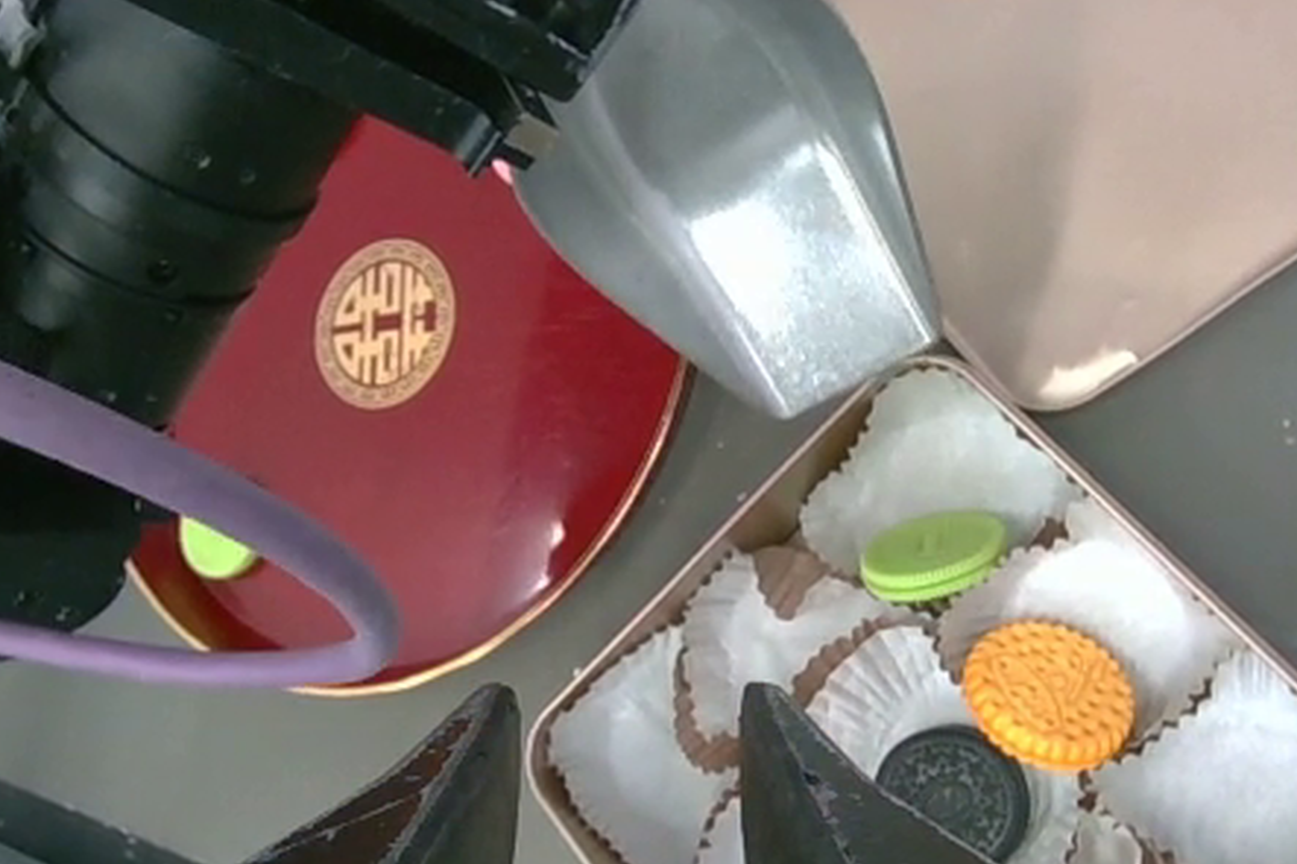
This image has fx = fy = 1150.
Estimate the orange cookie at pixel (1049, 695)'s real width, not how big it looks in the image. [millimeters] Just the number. 48
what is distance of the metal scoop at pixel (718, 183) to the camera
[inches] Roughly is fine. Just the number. 11
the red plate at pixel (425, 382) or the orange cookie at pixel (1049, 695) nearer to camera orange cookie
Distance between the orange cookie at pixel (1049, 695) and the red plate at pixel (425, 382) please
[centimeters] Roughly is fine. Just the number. 27
